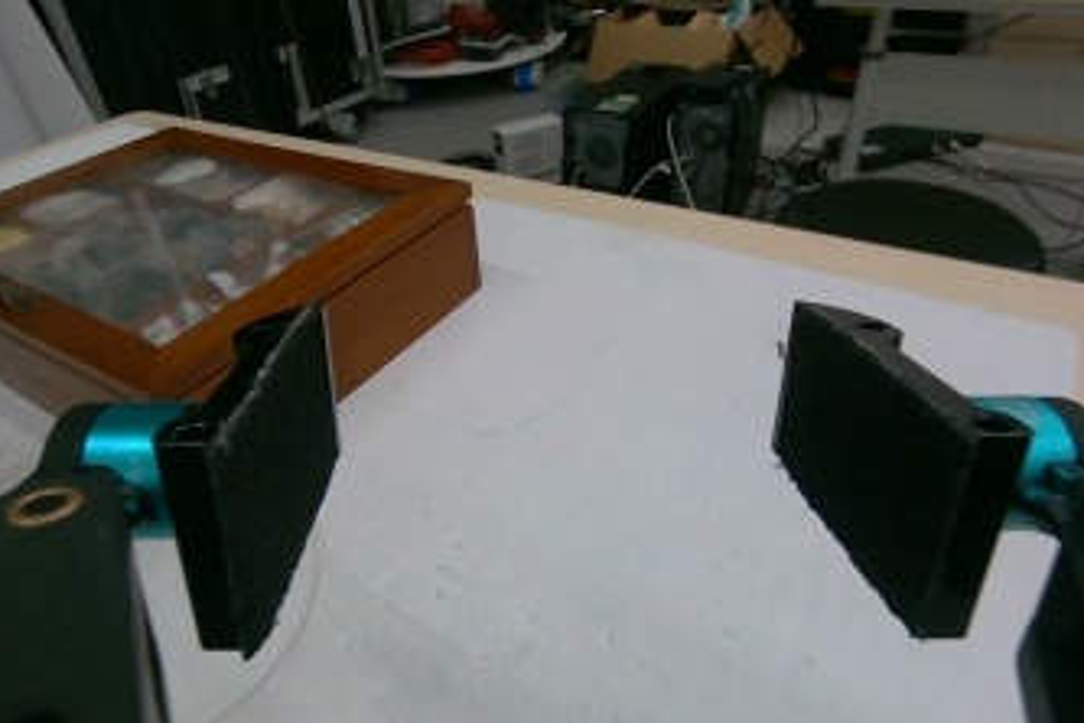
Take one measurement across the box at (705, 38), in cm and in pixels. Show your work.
True size ≈ 68.5 cm
Endpoints: (592, 43), (791, 35)
Apparent size = √((791 - 592)² + (43 - 35)²) = 199 px
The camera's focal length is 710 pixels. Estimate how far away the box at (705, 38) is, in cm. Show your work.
Distance = focal length × true size / apparent size = 710 × 68.5 / 199 = 244.4 cm
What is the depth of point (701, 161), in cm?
169.3
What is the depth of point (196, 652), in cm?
23.8
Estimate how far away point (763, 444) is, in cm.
29.3
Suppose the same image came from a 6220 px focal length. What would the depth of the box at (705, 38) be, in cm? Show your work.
Distance = focal length × true size / apparent size = 6220 × 68.5 / 199 = 2141.1 cm
